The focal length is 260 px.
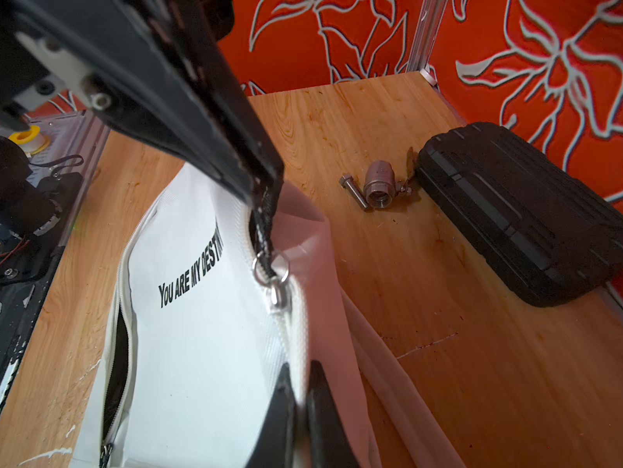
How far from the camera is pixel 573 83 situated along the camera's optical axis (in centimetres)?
35.6

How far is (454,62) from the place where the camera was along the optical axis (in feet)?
1.79

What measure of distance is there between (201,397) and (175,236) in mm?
121

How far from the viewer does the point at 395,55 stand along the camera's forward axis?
0.64 m

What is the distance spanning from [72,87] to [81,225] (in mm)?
441

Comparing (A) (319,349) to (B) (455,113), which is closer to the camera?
(A) (319,349)

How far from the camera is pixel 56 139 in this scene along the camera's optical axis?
523 millimetres

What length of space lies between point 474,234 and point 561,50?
26.4 centimetres

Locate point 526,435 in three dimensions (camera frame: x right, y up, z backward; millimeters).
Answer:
(207, -182, -268)

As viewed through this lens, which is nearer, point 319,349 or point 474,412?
point 319,349

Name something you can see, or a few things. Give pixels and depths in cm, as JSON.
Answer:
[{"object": "black ribbed case", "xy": [522, 211], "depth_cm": 32.0}, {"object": "metal valve", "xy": [378, 186], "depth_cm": 38.2}]

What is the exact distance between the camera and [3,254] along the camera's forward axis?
366mm

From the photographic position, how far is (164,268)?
0.23 m

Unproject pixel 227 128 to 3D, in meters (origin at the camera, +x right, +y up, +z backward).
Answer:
(-0.022, 0.025, -0.066)

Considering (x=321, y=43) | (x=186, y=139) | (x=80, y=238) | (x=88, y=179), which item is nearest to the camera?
(x=186, y=139)

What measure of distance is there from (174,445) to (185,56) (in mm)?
237

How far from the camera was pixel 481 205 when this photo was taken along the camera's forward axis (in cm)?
33.3

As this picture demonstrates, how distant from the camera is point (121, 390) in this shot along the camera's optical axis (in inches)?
10.44
